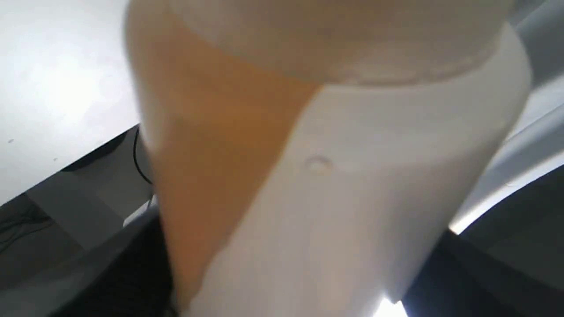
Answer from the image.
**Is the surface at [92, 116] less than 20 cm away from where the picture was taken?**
no

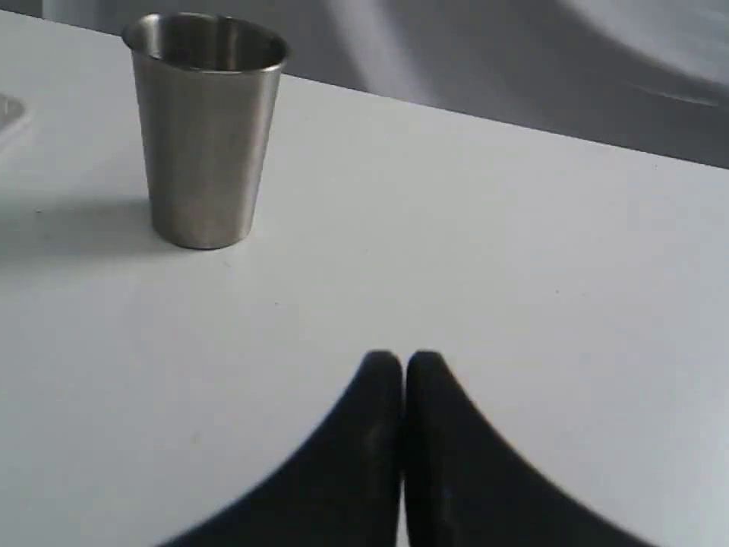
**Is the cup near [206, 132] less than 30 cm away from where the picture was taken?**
no

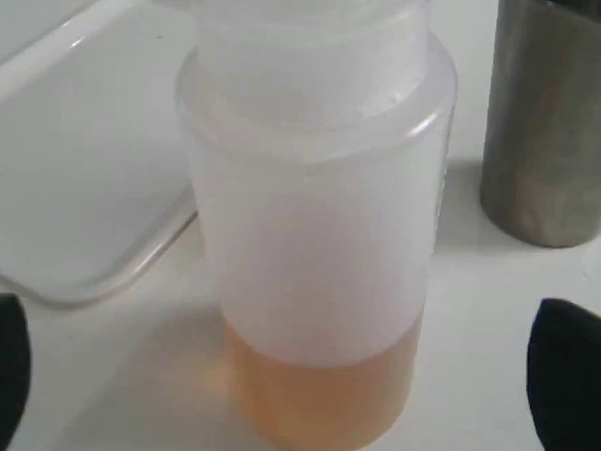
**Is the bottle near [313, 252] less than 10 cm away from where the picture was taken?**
no

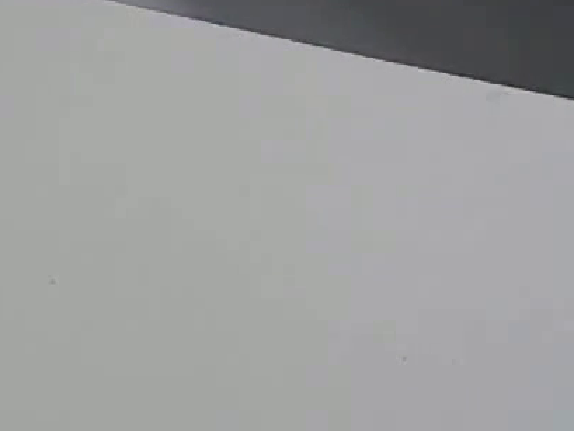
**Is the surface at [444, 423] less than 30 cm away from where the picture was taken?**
no

